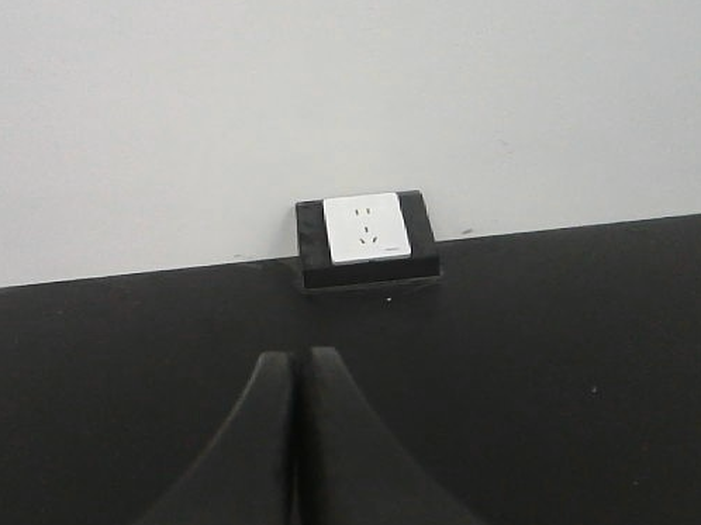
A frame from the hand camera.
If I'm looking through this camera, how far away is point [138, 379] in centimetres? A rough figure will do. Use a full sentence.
In this image, the depth of point [138, 379] is roughly 60 centimeters.
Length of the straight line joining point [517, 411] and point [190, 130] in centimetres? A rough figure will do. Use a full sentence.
A string stretched from point [517, 411] to point [190, 130] would measure 44 centimeters.
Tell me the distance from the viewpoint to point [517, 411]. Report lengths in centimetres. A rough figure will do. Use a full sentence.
Along the camera's viewing axis, point [517, 411] is 55 centimeters out.
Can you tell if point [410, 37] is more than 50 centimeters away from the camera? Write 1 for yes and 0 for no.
1
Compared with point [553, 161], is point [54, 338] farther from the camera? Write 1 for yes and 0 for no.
0
